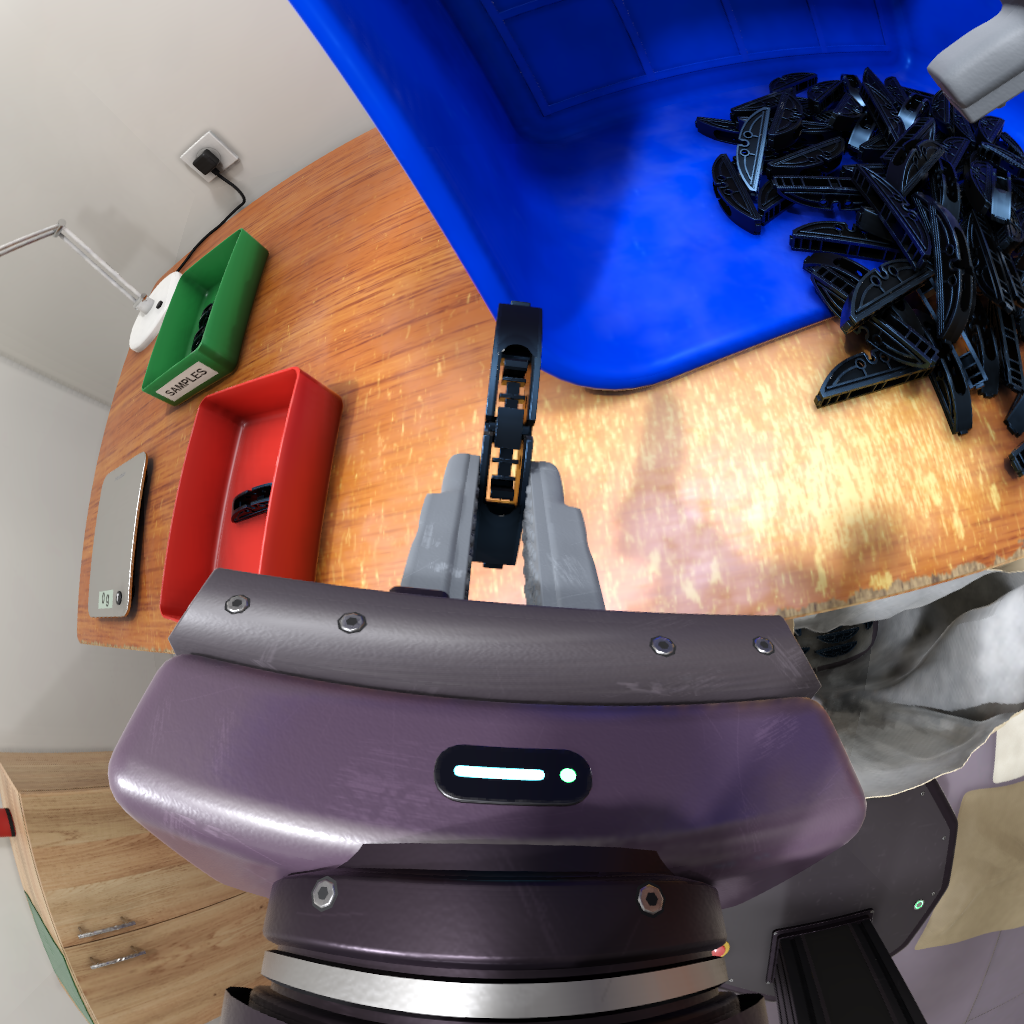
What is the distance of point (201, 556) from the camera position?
37.6cm

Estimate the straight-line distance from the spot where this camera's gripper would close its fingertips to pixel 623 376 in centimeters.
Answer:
14.9

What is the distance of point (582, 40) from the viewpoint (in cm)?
28.6

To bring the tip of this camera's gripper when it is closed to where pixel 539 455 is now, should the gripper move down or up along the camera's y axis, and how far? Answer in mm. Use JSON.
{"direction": "up", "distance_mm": 26}

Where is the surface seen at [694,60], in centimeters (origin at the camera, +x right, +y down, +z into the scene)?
(18.9, -46.7, 29.7)

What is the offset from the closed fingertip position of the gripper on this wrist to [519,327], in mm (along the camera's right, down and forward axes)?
(6, -52, -13)

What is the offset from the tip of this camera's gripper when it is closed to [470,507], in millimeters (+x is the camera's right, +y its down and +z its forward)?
(-8, 9, -36)

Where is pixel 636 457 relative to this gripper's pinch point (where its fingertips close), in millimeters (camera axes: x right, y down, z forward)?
(79, -23, 113)

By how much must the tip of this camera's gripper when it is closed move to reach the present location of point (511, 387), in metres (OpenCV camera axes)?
(0.003, -0.030, -0.014)

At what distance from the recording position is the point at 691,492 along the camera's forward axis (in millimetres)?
260

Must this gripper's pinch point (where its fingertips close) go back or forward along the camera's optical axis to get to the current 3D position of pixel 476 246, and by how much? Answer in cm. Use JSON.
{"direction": "forward", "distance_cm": 3.9}

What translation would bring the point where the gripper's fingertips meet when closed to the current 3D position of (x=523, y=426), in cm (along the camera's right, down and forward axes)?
(0.7, -1.7, -1.4)

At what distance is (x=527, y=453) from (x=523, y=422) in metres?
0.015

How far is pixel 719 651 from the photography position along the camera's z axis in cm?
7.3

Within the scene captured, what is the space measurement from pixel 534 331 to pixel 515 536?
0.229 feet

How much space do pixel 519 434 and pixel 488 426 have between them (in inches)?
0.47

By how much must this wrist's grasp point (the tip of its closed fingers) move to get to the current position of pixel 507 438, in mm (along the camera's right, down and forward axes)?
(2, -13, -16)

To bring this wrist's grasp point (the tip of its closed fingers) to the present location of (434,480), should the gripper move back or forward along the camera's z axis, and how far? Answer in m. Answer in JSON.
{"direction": "forward", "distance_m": 0.160}

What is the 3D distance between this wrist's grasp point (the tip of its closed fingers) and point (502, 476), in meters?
0.014

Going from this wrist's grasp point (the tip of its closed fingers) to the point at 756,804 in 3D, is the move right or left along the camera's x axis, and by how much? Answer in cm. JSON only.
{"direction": "right", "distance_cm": 3.5}
